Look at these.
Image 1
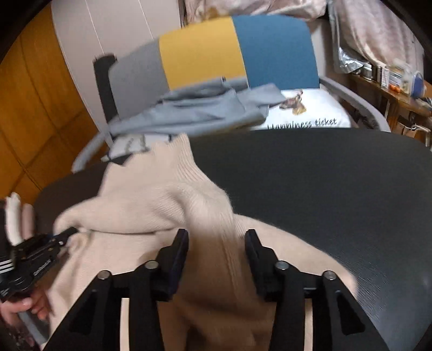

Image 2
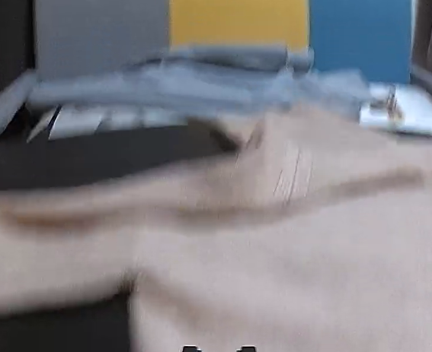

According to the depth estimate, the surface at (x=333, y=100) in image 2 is 76.3 cm from the camera.
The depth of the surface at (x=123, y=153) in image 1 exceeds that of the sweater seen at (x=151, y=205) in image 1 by 40.7 cm.
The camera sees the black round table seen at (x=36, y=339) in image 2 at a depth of 18.1 cm.
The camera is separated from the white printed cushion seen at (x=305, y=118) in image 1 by 45.7 cm.
